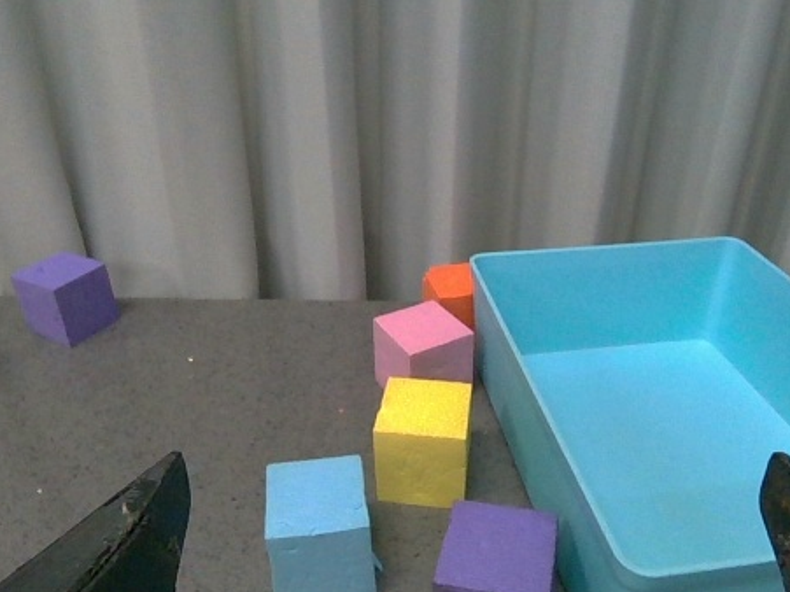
fingertip approach offset of the yellow cube @ x=421, y=436:
26 cm
TCP aim correction toward the blue block @ x=319, y=526:
Left 5 cm, then down 22 cm
fingertip approach offset of the blue block @ x=319, y=526:
19 cm
range to the pink cube @ x=424, y=342 from gripper tips:
43 cm
